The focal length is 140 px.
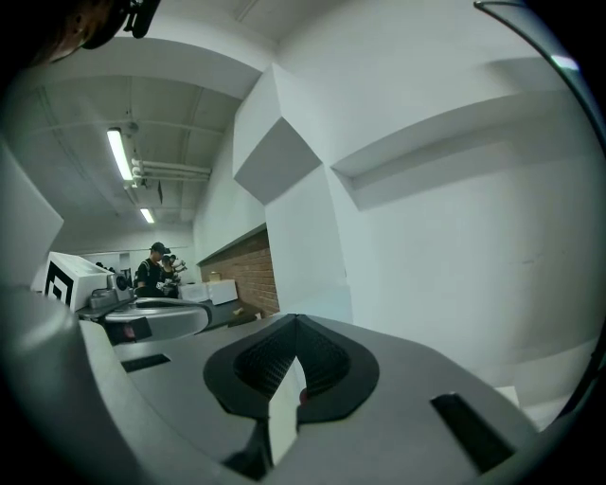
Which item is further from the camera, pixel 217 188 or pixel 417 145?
pixel 217 188

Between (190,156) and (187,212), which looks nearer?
(190,156)

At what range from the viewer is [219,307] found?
4.557 ft

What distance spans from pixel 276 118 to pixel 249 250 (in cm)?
115.1

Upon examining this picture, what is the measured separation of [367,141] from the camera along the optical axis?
346 mm

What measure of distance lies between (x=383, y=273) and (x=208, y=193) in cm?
265.5

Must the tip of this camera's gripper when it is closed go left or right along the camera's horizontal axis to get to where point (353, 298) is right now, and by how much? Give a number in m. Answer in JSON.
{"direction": "right", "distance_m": 0.168}

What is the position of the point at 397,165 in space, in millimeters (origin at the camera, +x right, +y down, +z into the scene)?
(342, -278, 417)

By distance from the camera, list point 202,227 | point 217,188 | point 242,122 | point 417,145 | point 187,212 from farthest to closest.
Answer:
point 187,212
point 202,227
point 217,188
point 242,122
point 417,145

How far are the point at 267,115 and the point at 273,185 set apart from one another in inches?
10.93

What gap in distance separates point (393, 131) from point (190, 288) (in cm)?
237.7

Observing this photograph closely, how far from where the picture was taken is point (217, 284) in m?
1.538

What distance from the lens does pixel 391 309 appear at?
0.462 m

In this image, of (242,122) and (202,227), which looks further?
(202,227)

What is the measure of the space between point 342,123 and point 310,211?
1.091ft

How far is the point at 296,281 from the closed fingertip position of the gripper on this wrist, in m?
0.479

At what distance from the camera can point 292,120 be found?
0.375 meters

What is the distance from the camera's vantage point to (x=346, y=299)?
41.2 centimetres

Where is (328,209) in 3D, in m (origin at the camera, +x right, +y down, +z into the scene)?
(0.085, -0.106, 0.441)

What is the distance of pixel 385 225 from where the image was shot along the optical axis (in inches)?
18.60

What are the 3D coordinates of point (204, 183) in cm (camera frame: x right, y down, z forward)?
(-193.1, -120.4, 243.4)

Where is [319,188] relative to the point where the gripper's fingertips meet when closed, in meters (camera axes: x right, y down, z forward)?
(0.068, -0.234, 0.352)

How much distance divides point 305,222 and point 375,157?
13.22 inches

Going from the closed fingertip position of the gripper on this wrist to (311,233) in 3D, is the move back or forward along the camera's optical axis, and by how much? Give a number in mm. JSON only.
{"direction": "forward", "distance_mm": 393}

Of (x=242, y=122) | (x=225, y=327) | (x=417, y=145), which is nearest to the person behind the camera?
(x=417, y=145)

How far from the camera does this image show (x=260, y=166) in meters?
0.526

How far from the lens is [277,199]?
0.627 meters
